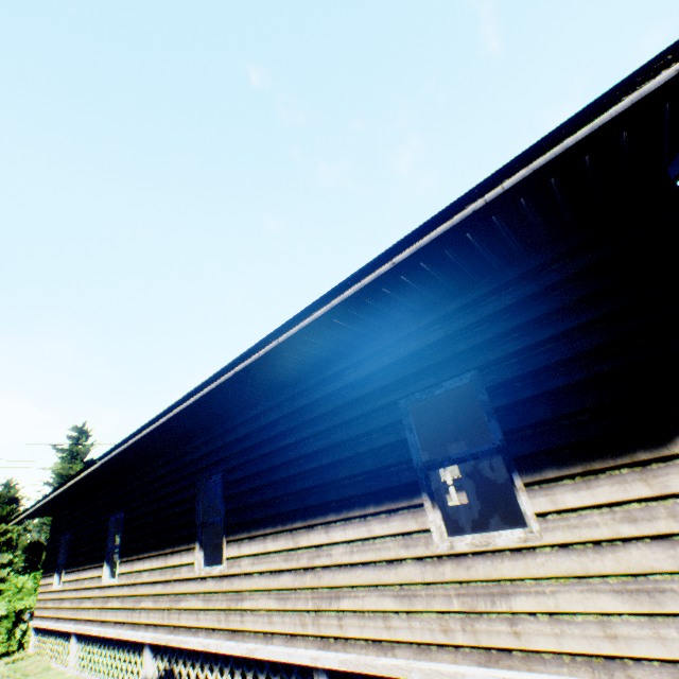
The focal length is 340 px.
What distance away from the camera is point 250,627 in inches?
195

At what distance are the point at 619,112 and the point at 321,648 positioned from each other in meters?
5.84

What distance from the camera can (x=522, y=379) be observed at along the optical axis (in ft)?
10.8

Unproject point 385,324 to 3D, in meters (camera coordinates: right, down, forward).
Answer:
(0.59, -0.20, 4.34)

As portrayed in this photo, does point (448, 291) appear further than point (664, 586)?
Yes

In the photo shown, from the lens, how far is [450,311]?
13.0 ft

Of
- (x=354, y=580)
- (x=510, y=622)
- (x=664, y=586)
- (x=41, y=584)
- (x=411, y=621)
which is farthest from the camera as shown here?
(x=41, y=584)

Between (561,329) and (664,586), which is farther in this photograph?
(561,329)

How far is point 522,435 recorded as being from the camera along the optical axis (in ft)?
10.4

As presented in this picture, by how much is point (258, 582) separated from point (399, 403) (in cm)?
357

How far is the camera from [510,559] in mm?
3010

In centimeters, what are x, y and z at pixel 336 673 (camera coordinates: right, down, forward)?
(-3, 392, 398)

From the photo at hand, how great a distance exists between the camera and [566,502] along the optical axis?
9.32 feet

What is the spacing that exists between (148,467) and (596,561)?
9.33 metres

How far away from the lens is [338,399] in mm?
4824

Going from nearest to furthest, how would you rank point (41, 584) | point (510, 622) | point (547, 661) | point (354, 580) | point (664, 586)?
point (664, 586) < point (547, 661) < point (510, 622) < point (354, 580) < point (41, 584)

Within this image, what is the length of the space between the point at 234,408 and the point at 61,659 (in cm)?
1201

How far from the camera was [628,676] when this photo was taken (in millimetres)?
2385

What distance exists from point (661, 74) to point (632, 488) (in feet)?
9.17

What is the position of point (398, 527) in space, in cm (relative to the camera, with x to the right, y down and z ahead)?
(66, 210, 378)

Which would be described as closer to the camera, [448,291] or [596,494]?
[596,494]

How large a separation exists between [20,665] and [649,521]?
16.6 meters

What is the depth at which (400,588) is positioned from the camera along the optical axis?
3.61 metres
